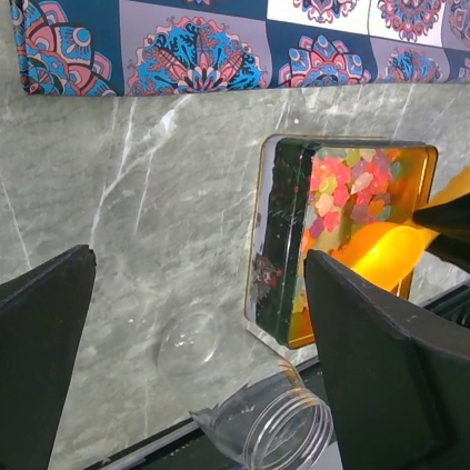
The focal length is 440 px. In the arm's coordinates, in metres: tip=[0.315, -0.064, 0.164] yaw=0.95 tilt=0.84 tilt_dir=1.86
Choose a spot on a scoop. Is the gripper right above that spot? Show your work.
Scoop: pixel (385, 250)
Going straight down, the gripper lands at: (71, 182)
Error right in the picture: about 0.239 m
Error up in the picture: about -0.073 m
Picture right, in the arm's axes = (cos(yaw), sin(yaw)) = (cos(0.95), sin(0.95)) = (0.582, 0.813)
Picture up, in the arm's axes = (-sin(yaw), cos(yaw)) = (-0.813, 0.582)
Move = error right * picture right + error up * picture up = 0.239 * (0.582, 0.813) + (-0.073) * (-0.813, 0.582) = (0.198, 0.152) m
Goal = tip + move = (0.315, -0.064) + (0.198, 0.152) = (0.513, 0.088) m
Distance to move = sqrt(0.198^2 + 0.152^2) = 0.250 m
Lined up (within 0.02 m)? 0.250 >= 0.02, so no
